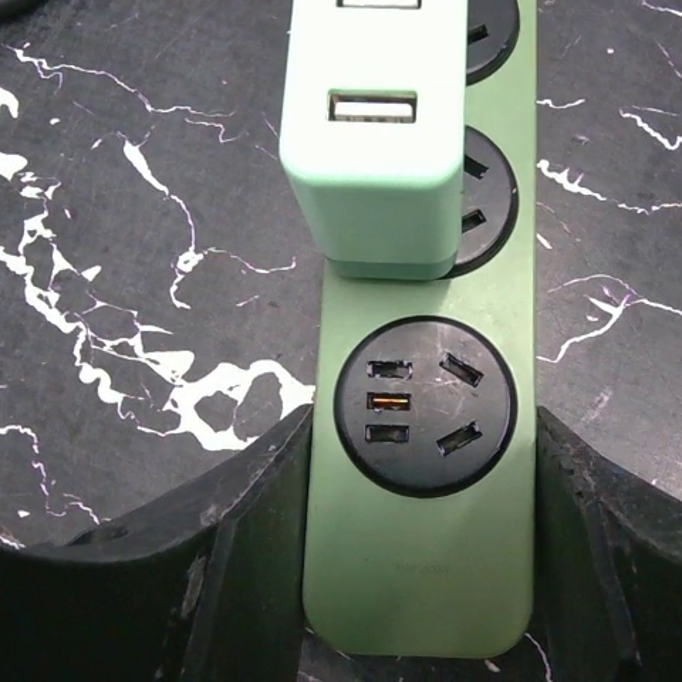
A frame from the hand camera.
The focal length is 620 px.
**If the teal plug located at x=371, y=155 and the socket located at x=425, y=418 were lined up directly in front of the lens without changing how far each is from it, which would stay fully visible, the teal plug located at x=371, y=155 or the socket located at x=425, y=418?**
the teal plug

**Plotting raw top-origin pixel (x, y) centers on a standard y-up chart, which point sits nearer the chart's bottom, the teal plug located at x=371, y=155 or the socket located at x=425, y=418?**
the teal plug

**Consider two claims. First: the teal plug located at x=371, y=155 is farther from the lens than the socket located at x=425, y=418. Second: the socket located at x=425, y=418 is farther from the lens than the teal plug located at x=371, y=155. Which one is correct, the first claim or the second claim?**
the second claim

